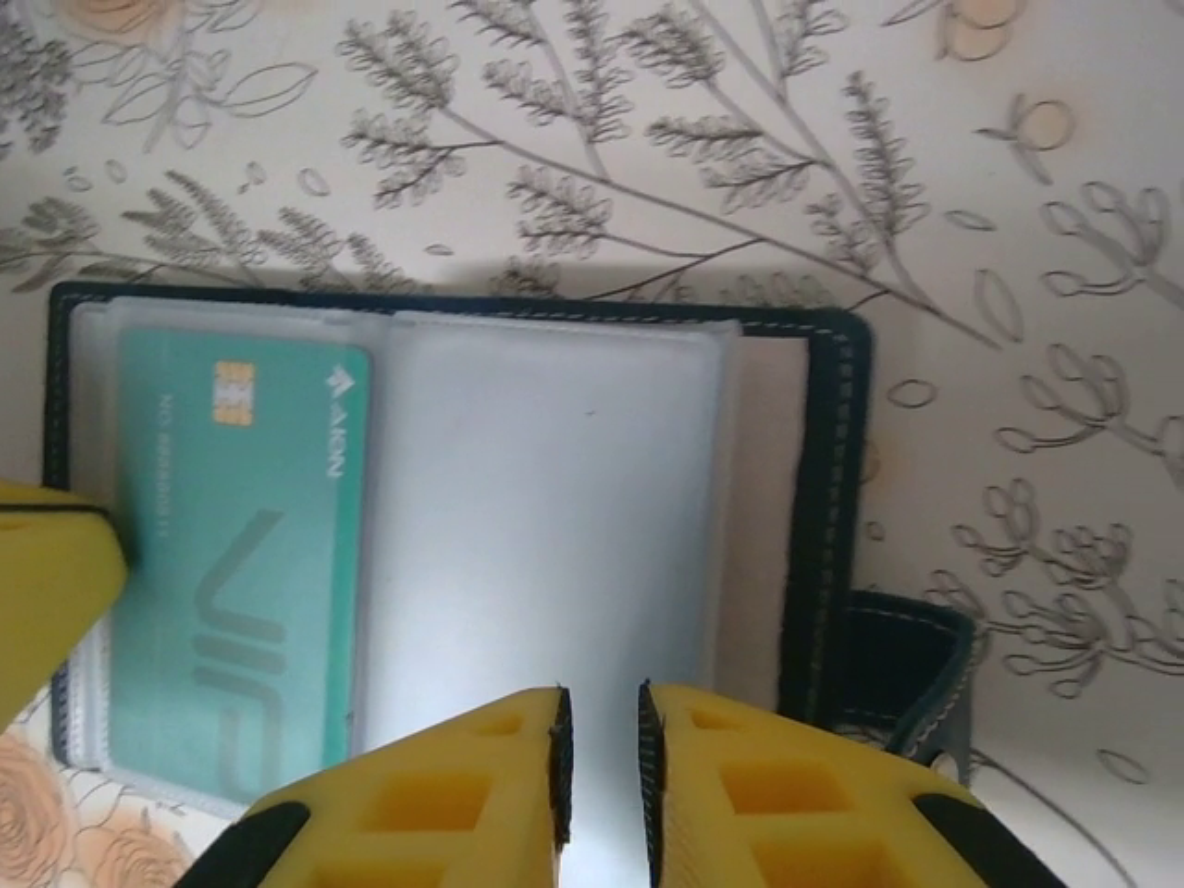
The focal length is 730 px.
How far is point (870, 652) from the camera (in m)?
0.111
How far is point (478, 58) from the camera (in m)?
0.124
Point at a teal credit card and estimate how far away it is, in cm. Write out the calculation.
Location: (241, 426)
Endpoints: (219, 796), (245, 336)
Size in pixels = √((245 − 219)² + (796 − 336)²) = 461 px
Physical size ≈ 8.6 cm
Distance from the camera = focal length × physical size ÷ size in pixels = 730 × 8.6 ÷ 461 = 13.6 cm
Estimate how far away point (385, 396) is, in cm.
11.7
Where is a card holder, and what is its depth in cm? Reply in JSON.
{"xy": [605, 500], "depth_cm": 10.5}
